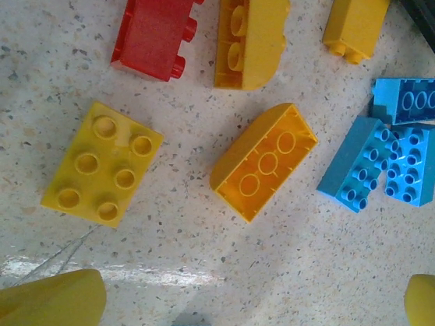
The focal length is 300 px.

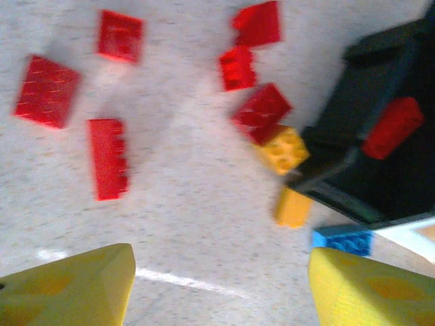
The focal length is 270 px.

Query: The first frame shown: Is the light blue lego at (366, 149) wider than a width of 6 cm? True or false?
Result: False
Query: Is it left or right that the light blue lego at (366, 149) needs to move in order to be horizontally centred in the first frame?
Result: left
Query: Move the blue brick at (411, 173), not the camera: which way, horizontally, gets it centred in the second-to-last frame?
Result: left
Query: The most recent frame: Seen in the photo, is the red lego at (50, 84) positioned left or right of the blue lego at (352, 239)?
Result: left
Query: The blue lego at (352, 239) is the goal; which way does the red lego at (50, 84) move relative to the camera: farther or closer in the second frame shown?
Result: farther
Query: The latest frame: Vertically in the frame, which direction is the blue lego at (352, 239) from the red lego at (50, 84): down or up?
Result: down
